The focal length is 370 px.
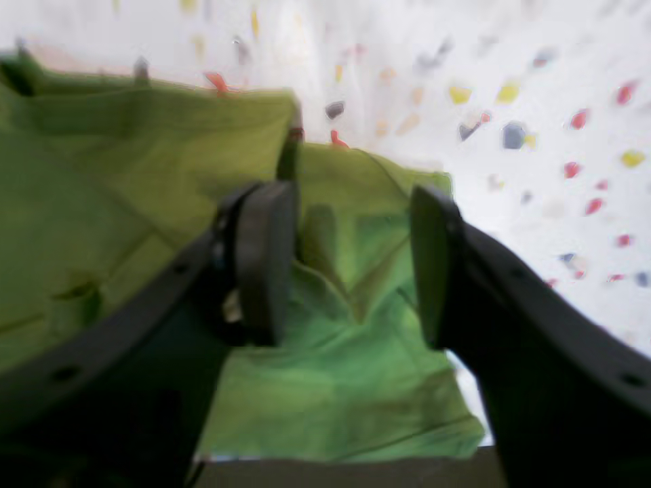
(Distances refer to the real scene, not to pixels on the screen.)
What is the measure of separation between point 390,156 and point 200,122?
10.0 cm

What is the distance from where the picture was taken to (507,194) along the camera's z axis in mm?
193

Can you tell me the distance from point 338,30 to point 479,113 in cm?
8.2

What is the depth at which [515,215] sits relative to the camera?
0.195 metres

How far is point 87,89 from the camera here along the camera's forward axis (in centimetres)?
19.5

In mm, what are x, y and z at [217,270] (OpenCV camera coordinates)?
(-25, 6, 88)

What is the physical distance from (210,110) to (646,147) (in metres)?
0.225

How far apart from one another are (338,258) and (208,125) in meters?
0.100

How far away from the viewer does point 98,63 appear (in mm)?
195

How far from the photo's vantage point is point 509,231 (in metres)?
0.197

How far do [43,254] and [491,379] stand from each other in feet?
0.815

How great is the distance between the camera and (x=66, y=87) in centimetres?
19.6

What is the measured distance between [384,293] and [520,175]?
0.098 meters

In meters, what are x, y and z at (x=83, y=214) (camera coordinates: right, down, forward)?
(-0.135, -0.016, 0.216)

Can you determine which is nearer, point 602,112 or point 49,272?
point 602,112

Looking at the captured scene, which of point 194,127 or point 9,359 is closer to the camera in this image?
point 194,127

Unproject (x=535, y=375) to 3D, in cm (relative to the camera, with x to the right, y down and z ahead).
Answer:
(3.7, 2.4, 6.4)

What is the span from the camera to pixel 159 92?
0.194m

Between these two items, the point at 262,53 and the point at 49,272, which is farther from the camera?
the point at 49,272

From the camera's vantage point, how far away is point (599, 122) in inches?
7.10

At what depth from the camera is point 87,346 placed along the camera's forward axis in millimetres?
64
